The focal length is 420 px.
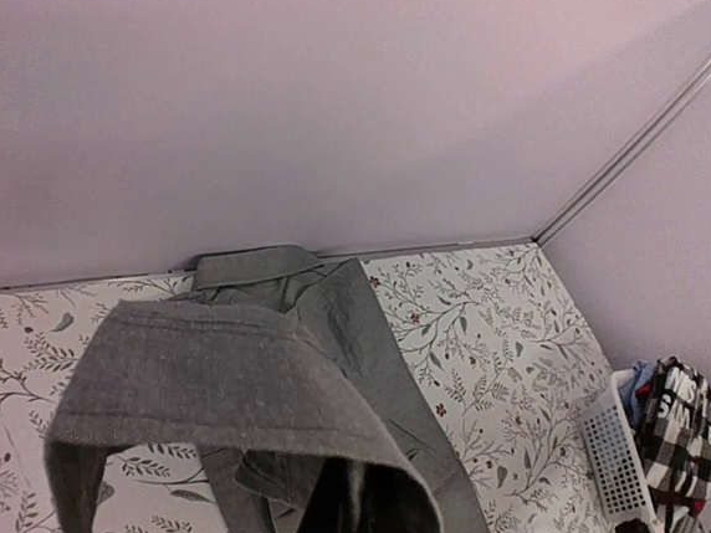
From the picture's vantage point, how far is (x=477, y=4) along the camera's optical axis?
0.31m

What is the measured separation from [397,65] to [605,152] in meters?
0.59

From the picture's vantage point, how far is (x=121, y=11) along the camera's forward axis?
20.0cm

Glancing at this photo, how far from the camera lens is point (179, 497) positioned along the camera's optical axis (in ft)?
1.02

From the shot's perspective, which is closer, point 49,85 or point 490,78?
point 49,85

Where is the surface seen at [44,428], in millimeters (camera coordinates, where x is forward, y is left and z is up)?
(282, 270, -143)

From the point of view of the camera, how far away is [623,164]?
747 mm

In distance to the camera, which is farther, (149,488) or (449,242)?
(449,242)

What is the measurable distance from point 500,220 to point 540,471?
1.466ft

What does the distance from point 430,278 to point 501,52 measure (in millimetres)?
355

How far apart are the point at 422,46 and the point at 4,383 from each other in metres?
0.48

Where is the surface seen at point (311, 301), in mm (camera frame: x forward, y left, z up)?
(487, 51, -40)

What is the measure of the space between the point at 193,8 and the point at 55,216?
21.7cm

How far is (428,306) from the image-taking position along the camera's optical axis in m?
0.60

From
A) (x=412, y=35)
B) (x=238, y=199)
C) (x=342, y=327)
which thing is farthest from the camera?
(x=342, y=327)

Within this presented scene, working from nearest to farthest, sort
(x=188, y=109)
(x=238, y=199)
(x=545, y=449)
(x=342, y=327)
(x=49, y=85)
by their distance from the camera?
(x=49, y=85) < (x=188, y=109) < (x=238, y=199) < (x=342, y=327) < (x=545, y=449)

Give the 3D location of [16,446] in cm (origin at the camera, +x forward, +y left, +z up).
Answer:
(25.9, 28.8, -15.6)

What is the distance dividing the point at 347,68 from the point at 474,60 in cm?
13.8

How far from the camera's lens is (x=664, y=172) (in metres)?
0.69

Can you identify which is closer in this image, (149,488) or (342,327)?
(149,488)

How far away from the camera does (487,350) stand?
607 mm

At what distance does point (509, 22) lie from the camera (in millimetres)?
339

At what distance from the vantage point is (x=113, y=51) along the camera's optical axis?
220 millimetres
